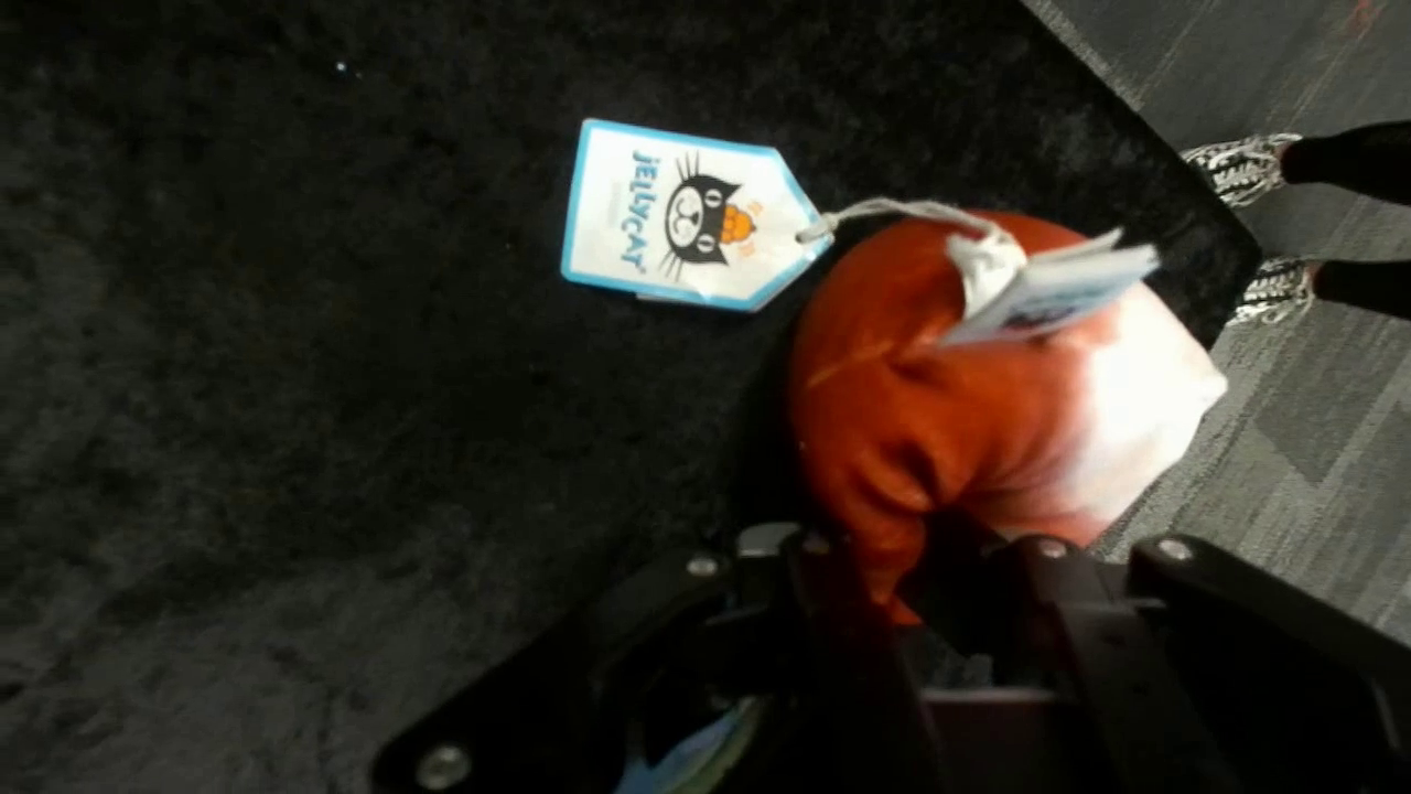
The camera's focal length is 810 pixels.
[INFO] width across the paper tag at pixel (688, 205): 3.5 cm
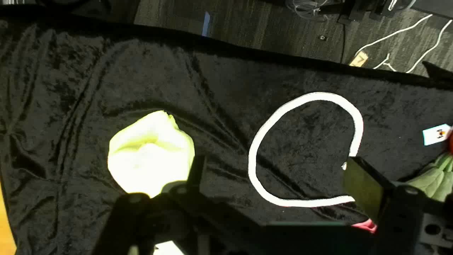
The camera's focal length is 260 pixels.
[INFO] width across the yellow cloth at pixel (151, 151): 15.8 cm
